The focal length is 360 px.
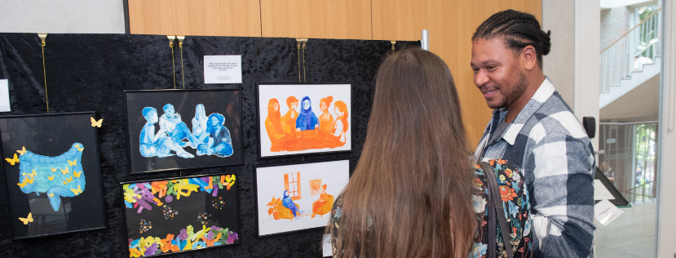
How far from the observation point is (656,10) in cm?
268

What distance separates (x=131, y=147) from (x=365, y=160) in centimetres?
113

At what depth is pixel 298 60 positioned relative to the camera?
1722mm

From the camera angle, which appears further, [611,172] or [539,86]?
[611,172]

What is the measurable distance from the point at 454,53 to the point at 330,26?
931 millimetres

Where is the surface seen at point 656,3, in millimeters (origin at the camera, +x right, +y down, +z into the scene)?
(2397, -941, 2674)

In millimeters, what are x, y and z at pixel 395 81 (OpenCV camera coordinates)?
(133, -110, 817)

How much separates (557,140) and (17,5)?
7.60 ft

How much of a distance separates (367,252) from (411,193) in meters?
0.17

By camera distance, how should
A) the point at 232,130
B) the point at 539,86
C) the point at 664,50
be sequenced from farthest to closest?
the point at 664,50 > the point at 232,130 > the point at 539,86

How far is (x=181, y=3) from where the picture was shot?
5.80 ft

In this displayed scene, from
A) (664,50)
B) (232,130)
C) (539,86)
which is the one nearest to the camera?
(539,86)

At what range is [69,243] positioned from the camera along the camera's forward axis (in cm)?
144

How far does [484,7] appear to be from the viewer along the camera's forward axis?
255 centimetres

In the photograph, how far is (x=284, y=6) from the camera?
198cm

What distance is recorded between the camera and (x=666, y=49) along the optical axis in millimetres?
2605

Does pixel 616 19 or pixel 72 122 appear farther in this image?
pixel 616 19

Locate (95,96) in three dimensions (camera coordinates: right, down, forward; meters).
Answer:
(-0.98, -0.13, 1.44)

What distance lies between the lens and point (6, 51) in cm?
133

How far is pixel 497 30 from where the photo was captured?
1.22m

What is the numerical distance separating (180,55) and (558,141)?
4.78 ft

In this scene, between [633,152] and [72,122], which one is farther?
[633,152]

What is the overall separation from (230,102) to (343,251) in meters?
1.01
